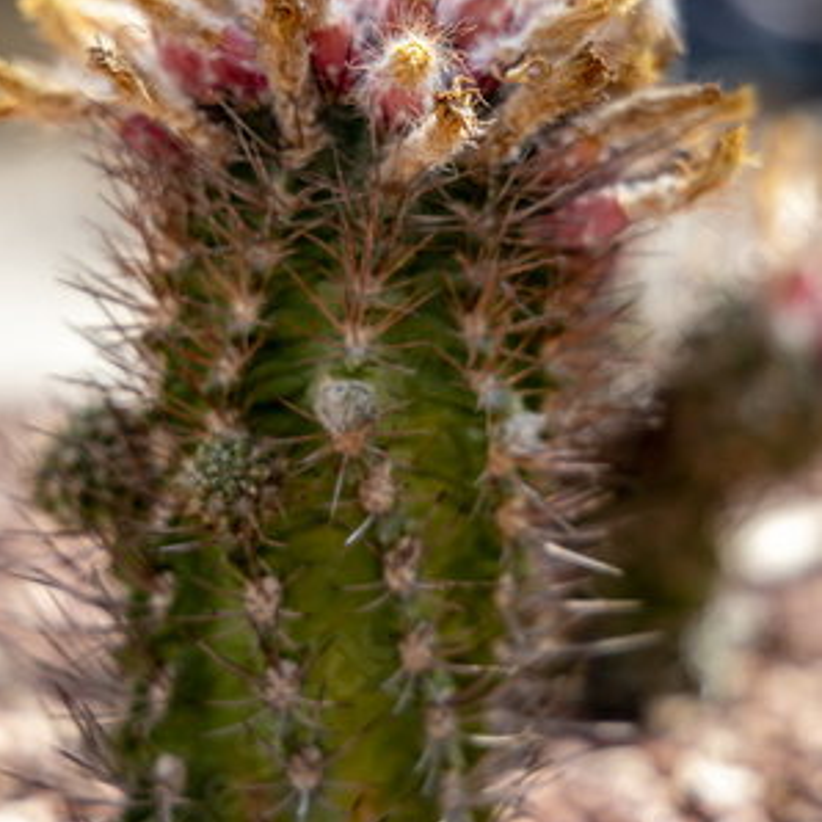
farther item, the small pebble located at (x=718, y=784) vs the cactus crown located at (x=354, y=340):
The small pebble
